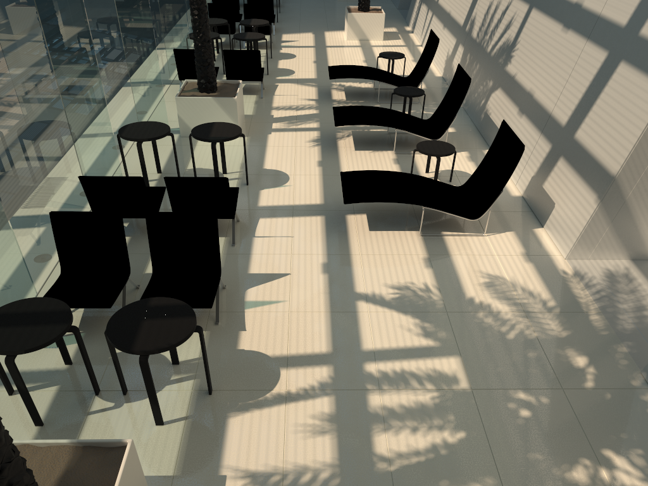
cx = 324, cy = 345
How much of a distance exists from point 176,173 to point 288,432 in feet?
17.6

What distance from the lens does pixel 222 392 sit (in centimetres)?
481

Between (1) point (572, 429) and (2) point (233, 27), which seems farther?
(2) point (233, 27)

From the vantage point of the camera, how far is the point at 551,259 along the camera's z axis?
659cm

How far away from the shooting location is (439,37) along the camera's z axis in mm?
13226

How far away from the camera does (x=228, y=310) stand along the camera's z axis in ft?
18.7

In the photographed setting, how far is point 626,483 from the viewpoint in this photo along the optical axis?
417 centimetres

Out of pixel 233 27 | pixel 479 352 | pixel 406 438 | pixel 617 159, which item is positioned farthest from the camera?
pixel 233 27

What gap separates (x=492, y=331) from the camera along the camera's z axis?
18.1ft

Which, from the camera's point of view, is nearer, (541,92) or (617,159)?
(617,159)

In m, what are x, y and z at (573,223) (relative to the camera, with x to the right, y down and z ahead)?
(2.96, -1.44, 6.53)

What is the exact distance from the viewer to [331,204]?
757 cm

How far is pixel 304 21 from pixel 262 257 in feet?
44.3

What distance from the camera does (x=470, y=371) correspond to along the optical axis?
5073 millimetres

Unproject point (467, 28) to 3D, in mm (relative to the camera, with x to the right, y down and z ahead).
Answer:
(2953, -6529, 11368)

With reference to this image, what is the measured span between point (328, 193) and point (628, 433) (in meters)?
5.00

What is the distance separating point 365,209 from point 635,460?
4576mm

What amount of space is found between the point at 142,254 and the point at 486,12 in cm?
838

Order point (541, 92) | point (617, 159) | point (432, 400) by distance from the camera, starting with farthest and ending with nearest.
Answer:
1. point (541, 92)
2. point (617, 159)
3. point (432, 400)

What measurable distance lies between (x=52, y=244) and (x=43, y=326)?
7.75 feet

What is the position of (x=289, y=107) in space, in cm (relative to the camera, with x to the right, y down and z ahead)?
(-67, -461, 1066)

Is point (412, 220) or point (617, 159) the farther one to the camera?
point (412, 220)

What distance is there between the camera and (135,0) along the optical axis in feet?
27.0
